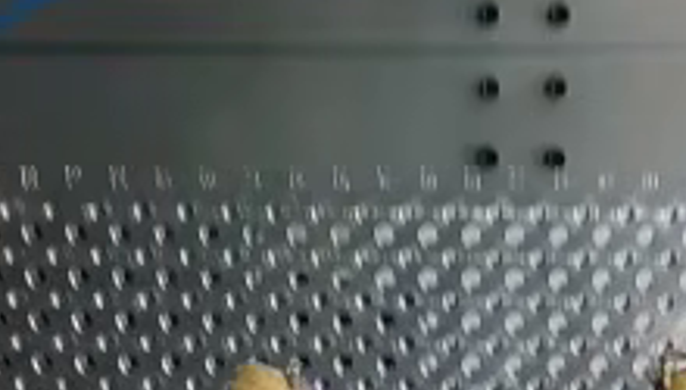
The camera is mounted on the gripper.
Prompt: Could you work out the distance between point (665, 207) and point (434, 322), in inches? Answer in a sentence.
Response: Point (665, 207) and point (434, 322) sit about 4.6 in from each other.

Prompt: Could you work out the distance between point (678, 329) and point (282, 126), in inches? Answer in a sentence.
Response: Point (678, 329) and point (282, 126) sit about 7.8 in from each other.

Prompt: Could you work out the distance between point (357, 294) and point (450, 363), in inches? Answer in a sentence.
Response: Point (357, 294) and point (450, 363) sit about 2.1 in from each other.

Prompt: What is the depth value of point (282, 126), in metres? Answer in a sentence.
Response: Point (282, 126) appears at a camera distance of 0.419 m.

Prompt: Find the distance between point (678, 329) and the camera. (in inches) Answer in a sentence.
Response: The camera sees point (678, 329) at a depth of 16.0 in.

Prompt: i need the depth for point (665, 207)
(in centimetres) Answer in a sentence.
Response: From the lens, point (665, 207) is about 40.1 cm away.

